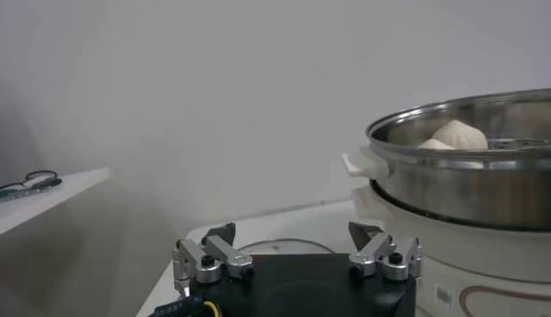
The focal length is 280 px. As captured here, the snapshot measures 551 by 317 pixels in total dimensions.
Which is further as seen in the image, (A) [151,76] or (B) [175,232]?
(B) [175,232]

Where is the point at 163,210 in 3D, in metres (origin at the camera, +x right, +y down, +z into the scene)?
(-0.296, 0.127, 0.725)

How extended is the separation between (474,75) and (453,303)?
0.525 meters

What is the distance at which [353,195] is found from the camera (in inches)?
16.17

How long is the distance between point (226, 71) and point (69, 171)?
1.550 ft

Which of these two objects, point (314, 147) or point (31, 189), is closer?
point (31, 189)

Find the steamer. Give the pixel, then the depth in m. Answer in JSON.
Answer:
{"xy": [465, 177], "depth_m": 0.247}

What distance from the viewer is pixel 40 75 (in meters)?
0.633

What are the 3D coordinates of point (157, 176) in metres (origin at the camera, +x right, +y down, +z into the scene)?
(-0.300, 0.037, 0.698)

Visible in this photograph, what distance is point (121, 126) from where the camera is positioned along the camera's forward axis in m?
0.663

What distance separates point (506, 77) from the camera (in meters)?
0.615

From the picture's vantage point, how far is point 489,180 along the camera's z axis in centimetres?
23.7

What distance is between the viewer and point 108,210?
729 millimetres

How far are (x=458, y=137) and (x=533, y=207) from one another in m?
0.195

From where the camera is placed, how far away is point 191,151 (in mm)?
678

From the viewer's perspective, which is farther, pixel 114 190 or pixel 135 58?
pixel 114 190

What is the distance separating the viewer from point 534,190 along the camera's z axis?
0.224m

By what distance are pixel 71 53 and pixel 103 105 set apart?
0.125 m
